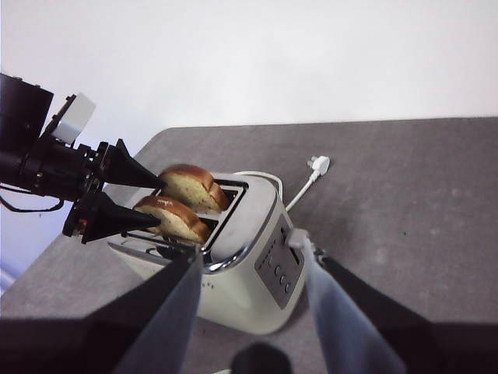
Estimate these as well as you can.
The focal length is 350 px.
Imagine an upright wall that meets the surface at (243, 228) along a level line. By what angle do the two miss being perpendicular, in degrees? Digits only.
3
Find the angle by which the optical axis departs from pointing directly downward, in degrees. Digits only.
53
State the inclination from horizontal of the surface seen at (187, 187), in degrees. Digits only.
83
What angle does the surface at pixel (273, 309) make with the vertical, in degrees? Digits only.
0
